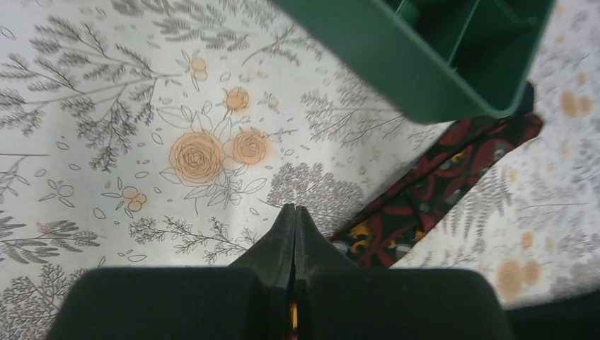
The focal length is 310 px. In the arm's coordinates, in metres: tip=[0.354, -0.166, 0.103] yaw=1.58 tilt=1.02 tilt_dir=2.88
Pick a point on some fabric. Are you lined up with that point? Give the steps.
Fabric: pixel (400, 216)
Where the gripper would land if lowered vertically: (249, 208)
Offset right in the picture ≈ 0.134 m
Offset up in the picture ≈ -0.008 m
Picture right, in the arm's axes = (cos(yaw), sin(yaw)) = (cos(1.58), sin(1.58)) = (-0.009, 1.000)
Picture up, in the arm's axes = (-sin(yaw), cos(yaw)) = (-1.000, -0.009)
Move = offset right · picture right + offset up · picture up = 0.134 · (-0.009, 1.000) + (-0.008) · (-1.000, -0.009) = (0.007, 0.134) m
Target = tip + move = (0.354, -0.166) + (0.007, 0.134) = (0.361, -0.032) m
Distance to move = √(0.007² + 0.134²) = 0.134 m
Lined up (within 0.02 m)? 0.134 ≥ 0.02, so no
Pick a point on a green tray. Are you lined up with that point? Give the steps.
Green tray: pixel (468, 64)
Where the gripper would land if lowered vertically: (249, 208)
Offset right in the picture ≈ 0.216 m
Offset up in the picture ≈ 0.145 m
Picture right, in the arm's axes = (cos(yaw), sin(yaw)) = (cos(1.58), sin(1.58)) = (-0.009, 1.000)
Picture up, in the arm's axes = (-sin(yaw), cos(yaw)) = (-1.000, -0.009)
Move = offset right · picture right + offset up · picture up = 0.216 · (-0.009, 1.000) + 0.145 · (-1.000, -0.009) = (-0.147, 0.215) m
Target = tip + move = (0.354, -0.166) + (-0.147, 0.215) = (0.207, 0.049) m
Distance to move = √((-0.147)² + 0.215²) = 0.260 m
Lined up (within 0.02 m)? 0.260 ≥ 0.02, so no
